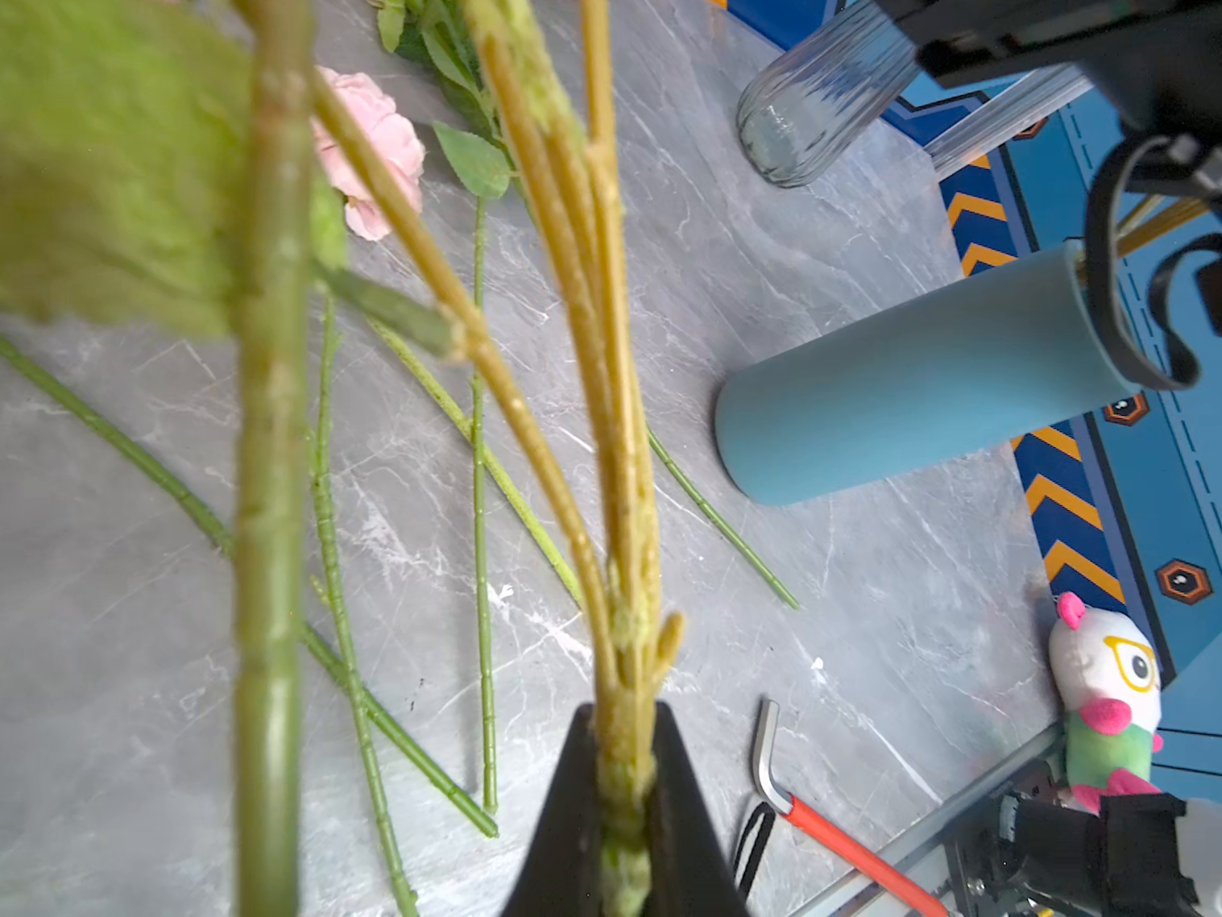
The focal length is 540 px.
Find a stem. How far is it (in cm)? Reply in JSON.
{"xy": [387, 827], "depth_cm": 22.0}
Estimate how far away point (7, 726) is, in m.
0.175
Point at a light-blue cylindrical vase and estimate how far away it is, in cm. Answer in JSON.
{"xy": [983, 361], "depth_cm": 25.5}
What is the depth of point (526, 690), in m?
0.272
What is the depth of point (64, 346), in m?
0.205
